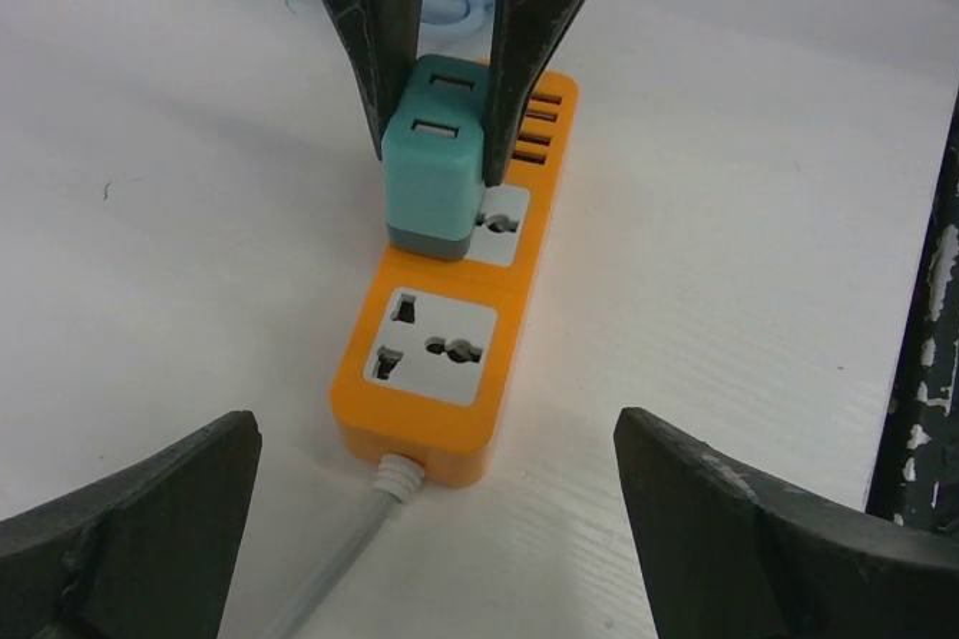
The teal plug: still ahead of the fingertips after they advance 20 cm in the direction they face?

no

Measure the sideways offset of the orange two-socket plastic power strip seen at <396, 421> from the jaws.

left by 1.2 cm

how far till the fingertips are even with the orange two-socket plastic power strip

1.4 cm

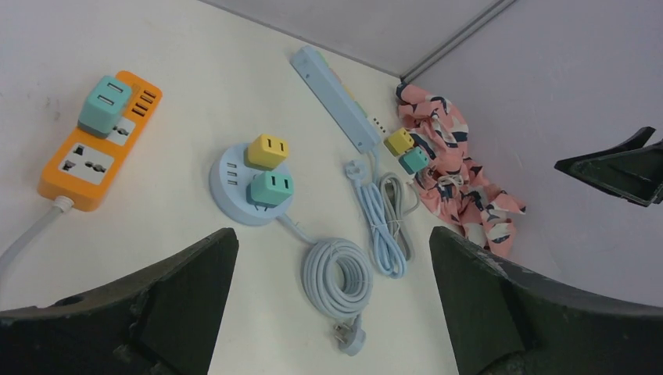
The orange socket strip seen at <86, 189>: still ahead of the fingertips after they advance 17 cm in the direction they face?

no

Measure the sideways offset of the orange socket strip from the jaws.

left by 22.2 cm

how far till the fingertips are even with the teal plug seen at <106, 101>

17.2 cm

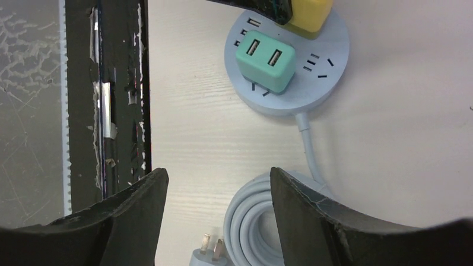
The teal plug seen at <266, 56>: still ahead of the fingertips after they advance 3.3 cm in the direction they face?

yes

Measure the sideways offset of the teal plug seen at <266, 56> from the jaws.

right by 3.4 cm

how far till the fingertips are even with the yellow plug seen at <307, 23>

11.4 cm

